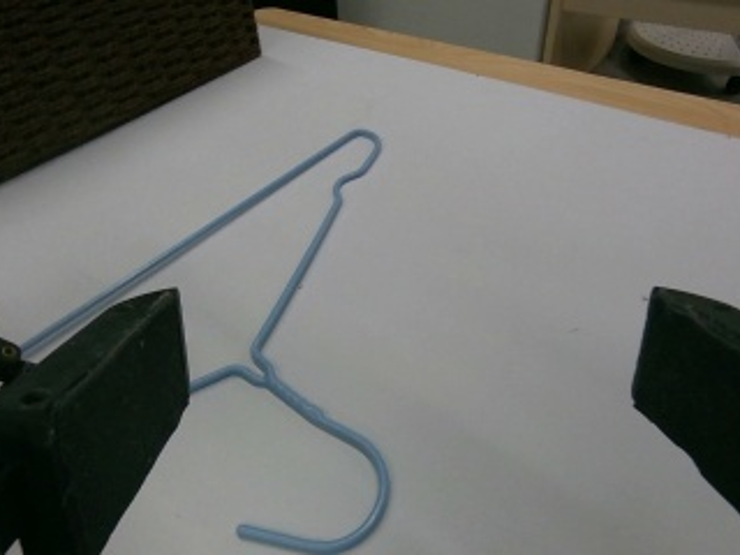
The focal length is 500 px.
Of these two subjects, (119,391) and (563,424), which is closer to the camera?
(119,391)

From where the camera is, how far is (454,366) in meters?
0.234

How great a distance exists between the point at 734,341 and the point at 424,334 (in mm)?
178

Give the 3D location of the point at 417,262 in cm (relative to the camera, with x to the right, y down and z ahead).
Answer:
(2.7, -0.9, 28.5)

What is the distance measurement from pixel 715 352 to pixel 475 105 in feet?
1.196

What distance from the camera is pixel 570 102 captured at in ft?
1.298

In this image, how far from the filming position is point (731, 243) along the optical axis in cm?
27.4

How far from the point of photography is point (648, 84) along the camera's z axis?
1556 mm

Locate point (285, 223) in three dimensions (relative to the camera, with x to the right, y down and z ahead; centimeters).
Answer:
(-5.4, -3.5, 31.9)

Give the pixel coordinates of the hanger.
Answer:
[297, 278]

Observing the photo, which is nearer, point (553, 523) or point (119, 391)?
point (119, 391)

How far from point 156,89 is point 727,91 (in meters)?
1.679

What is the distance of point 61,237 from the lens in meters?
0.328

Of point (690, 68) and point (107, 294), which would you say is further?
point (690, 68)

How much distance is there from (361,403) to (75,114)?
34.5 cm

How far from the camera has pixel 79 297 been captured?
0.941 ft

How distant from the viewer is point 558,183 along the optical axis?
326mm

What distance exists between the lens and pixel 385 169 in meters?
0.352
